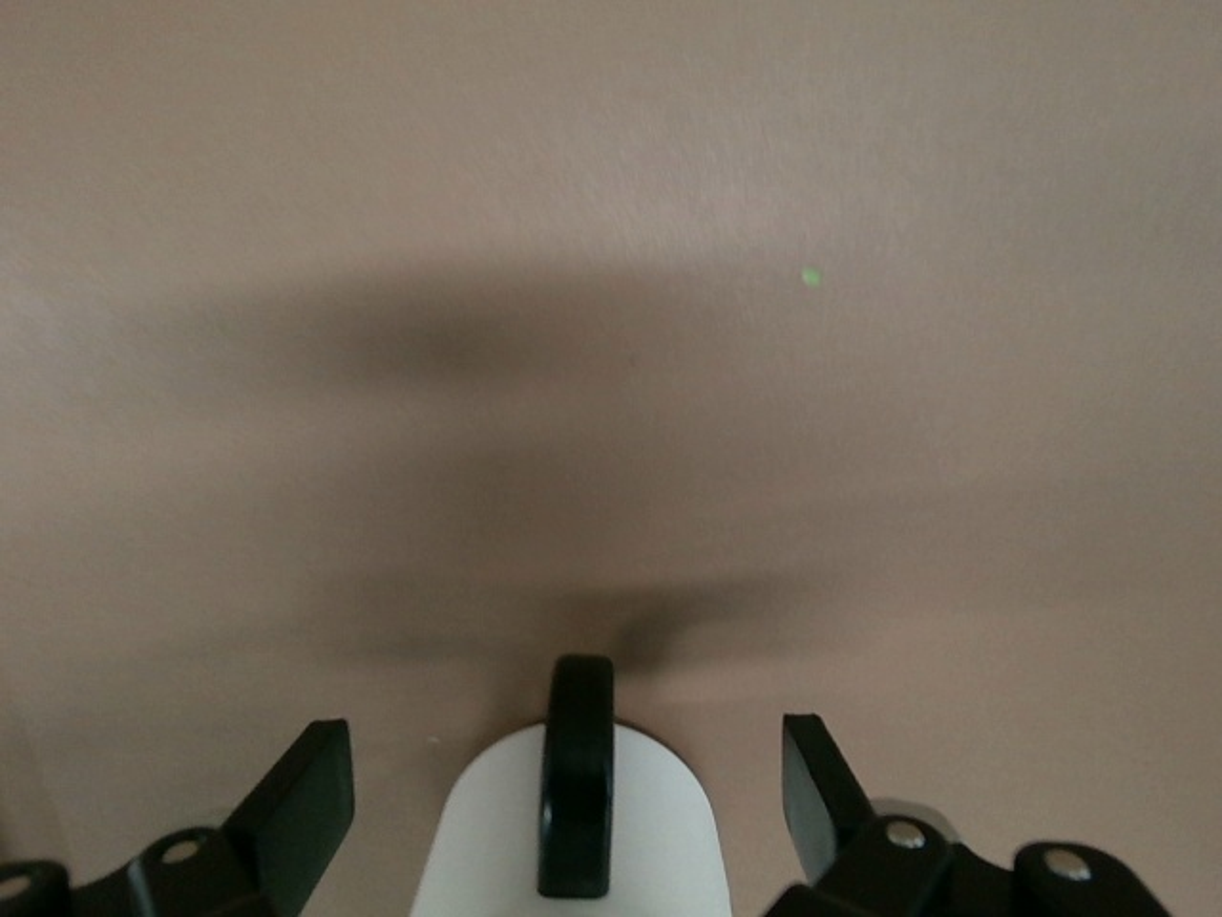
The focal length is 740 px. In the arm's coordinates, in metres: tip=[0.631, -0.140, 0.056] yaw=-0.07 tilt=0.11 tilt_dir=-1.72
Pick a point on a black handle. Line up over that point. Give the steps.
Black handle: at (577, 803)
Where the gripper would land: (573, 668)
Offset right in the image ≈ 0.001 m
Offset up in the image ≈ -0.018 m
Image right, in the arm's axes = (cos(yaw), sin(yaw)) = (cos(-0.07), sin(-0.07)) = (0.998, -0.070)
Image up, in the arm's axes = (-sin(yaw), cos(yaw)) = (0.070, 0.998)
Move = offset right × image right + offset up × image up = 0.001 × (0.998, -0.070) + (-0.018) × (0.070, 0.998) = (0.000, -0.018) m
Goal = tip + move = (0.631, -0.140) + (0.000, -0.018) = (0.631, -0.158) m
Length of the move = √(0.000² + (-0.018)²) = 0.018 m
Already lined up (within 0.02 m)? 0.018 < 0.02, so yes
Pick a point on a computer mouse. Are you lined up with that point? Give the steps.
Computer mouse: at (648, 843)
Where the gripper would land: (573, 668)
Offset right in the image ≈ 0.018 m
Offset up in the image ≈ -0.042 m
Image right, in the arm's axes = (cos(yaw), sin(yaw)) = (cos(-0.07), sin(-0.07)) = (0.998, -0.070)
Image up, in the arm's axes = (-sin(yaw), cos(yaw)) = (0.070, 0.998)
Move = offset right × image right + offset up × image up = 0.018 × (0.998, -0.070) + (-0.042) × (0.070, 0.998) = (0.015, -0.043) m
Goal = tip + move = (0.631, -0.140) + (0.015, -0.043) = (0.646, -0.183) m
Length of the move = √(0.015² + (-0.043)²) = 0.046 m
Lined up (within 0.02 m)? 0.046 ≥ 0.02, so no
